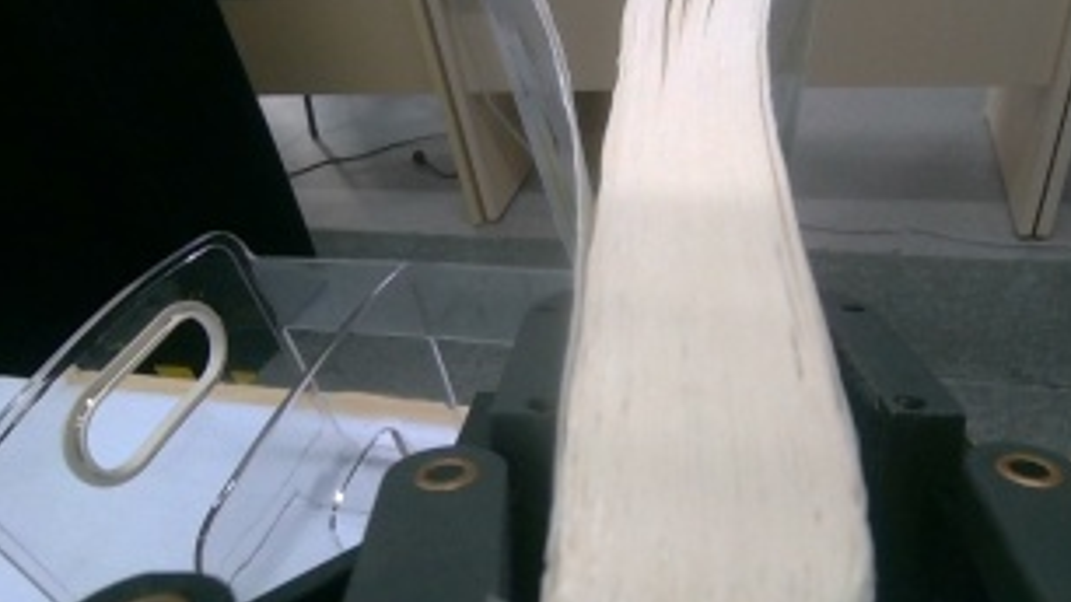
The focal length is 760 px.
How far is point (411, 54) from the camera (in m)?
1.58
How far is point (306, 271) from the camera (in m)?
0.33
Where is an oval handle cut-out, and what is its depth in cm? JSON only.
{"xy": [187, 309], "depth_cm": 30.6}
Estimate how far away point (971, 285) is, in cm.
145.4
